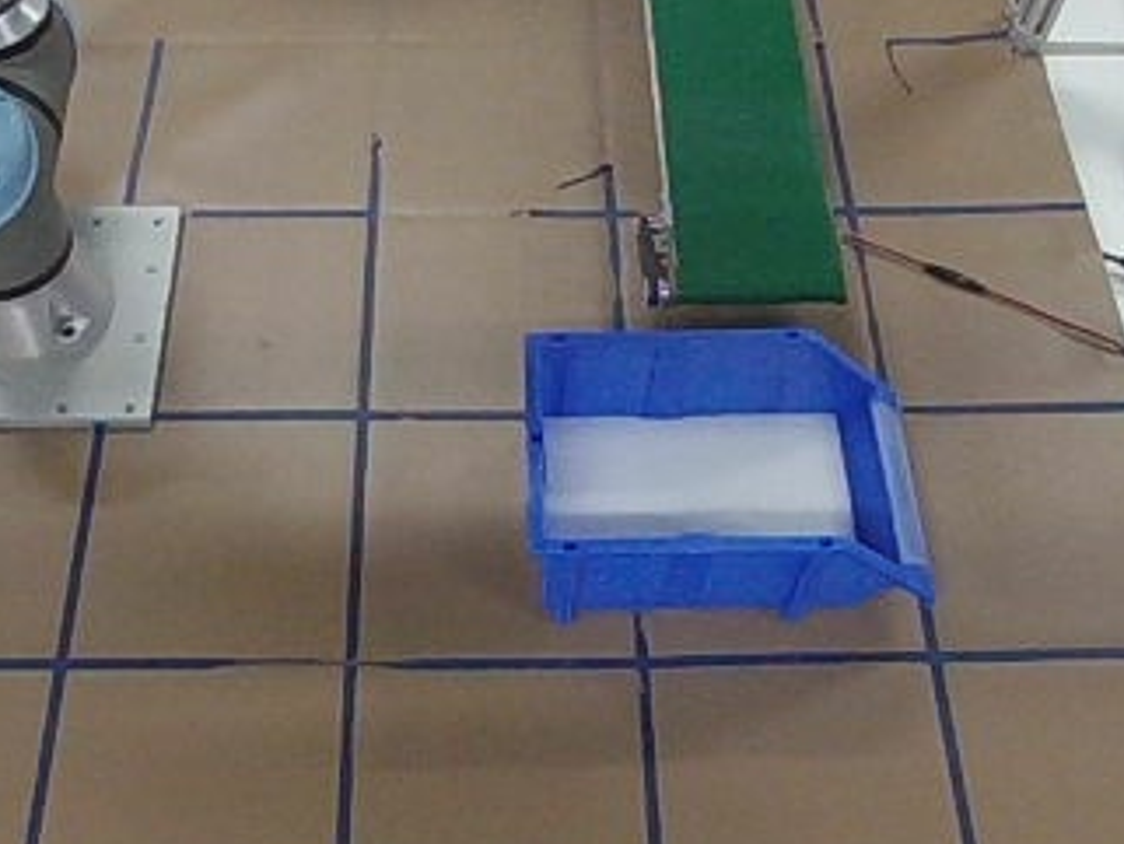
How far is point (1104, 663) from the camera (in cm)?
105.5
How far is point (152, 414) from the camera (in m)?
1.182
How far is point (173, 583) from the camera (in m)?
1.102
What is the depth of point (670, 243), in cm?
117.9
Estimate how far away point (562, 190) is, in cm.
130.7
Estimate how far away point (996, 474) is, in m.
1.147
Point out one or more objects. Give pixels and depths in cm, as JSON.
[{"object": "red black conveyor wire", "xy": [954, 278], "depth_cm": 125.4}, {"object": "white foam pad", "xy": [716, 471], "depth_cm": 111.3}]
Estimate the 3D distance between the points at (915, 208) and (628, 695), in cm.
60.1
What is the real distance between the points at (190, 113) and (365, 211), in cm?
23.3
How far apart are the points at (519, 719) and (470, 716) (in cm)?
4.0
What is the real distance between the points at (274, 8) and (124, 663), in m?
0.782
